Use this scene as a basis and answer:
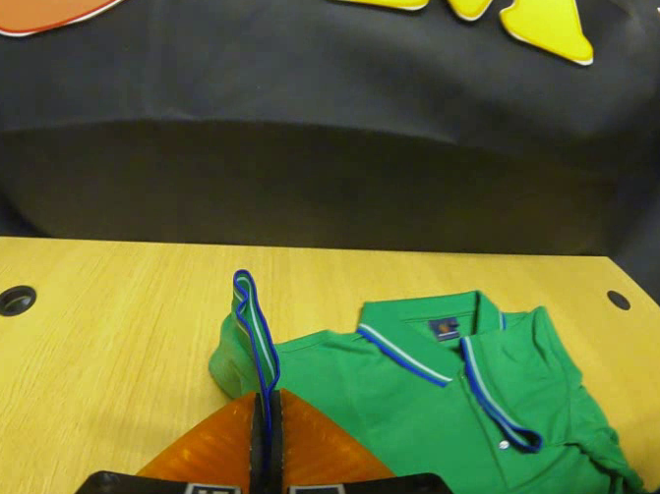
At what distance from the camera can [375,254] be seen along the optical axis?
428 mm

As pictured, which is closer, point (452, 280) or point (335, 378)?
point (335, 378)

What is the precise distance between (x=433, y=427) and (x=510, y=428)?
0.080 metres

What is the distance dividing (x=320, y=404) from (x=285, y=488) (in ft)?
0.552

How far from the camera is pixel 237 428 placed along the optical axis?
93 mm

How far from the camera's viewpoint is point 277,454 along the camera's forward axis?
0.258 feet

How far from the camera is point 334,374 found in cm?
24.8

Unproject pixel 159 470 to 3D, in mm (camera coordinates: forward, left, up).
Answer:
(59, 46, -75)

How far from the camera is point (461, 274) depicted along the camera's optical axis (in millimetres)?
431

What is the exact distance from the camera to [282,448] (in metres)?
0.083

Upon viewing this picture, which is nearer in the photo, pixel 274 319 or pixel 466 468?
pixel 466 468

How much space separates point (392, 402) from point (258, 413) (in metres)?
0.162

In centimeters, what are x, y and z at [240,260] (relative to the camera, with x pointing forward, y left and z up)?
(37.1, 10.9, -1.9)

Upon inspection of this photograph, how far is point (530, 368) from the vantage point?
26.8 centimetres

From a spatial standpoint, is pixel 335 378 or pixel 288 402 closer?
pixel 288 402

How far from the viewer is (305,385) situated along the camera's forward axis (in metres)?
0.230

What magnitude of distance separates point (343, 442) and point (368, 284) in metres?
0.291

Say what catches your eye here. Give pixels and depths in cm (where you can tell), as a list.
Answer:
- wooden table (55, 382)
- green polo shirt (458, 421): 21.7 cm
